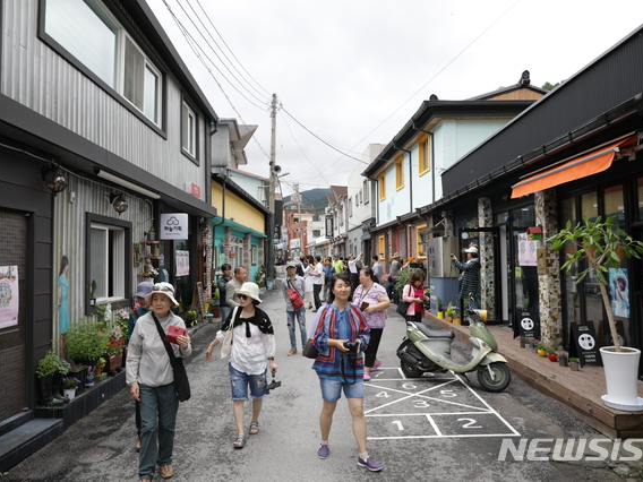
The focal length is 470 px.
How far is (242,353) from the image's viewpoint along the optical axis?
191 inches

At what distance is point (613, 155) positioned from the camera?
17.6 feet

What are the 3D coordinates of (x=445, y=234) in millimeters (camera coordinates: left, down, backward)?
(-3783, -191, -14365)

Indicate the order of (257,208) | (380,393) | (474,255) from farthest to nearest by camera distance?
(257,208)
(474,255)
(380,393)

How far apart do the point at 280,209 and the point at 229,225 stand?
59.4ft

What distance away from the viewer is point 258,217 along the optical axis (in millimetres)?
26874

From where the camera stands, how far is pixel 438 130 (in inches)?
625

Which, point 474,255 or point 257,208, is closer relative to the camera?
point 474,255

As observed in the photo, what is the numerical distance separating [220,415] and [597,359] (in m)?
5.28

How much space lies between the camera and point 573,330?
6.71 m

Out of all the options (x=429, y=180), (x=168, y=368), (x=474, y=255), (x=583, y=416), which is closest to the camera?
(x=168, y=368)

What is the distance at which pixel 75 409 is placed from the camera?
5.43m

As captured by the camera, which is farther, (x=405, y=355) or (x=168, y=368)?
(x=405, y=355)

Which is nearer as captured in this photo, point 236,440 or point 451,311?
point 236,440

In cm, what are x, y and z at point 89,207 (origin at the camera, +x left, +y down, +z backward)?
(350, -50, -691)

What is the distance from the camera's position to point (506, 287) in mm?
11213

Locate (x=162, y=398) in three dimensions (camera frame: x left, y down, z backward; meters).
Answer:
(1.40, 1.39, -4.06)

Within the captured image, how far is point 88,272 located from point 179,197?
399 centimetres

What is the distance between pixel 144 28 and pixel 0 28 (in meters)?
4.50

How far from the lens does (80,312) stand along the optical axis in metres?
6.67

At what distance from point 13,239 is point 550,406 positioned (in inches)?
261

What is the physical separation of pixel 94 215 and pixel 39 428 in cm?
324

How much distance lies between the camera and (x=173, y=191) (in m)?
10.0
